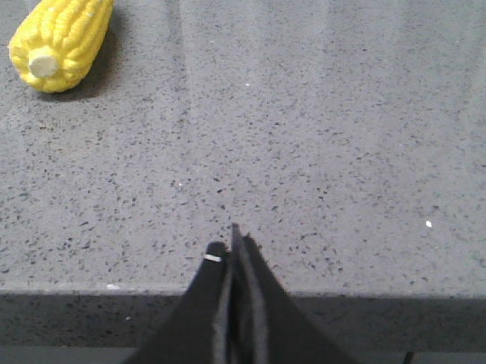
(1) For the fingertips to meet the corn, what sideways, vertical and forward/back shift is required?
(A) 10 cm to the right, 4 cm down, 18 cm forward (B) 10 cm to the right, 4 cm up, 18 cm forward (C) 10 cm to the left, 4 cm up, 18 cm forward (D) 10 cm to the left, 4 cm down, 18 cm forward
Solution: (C)
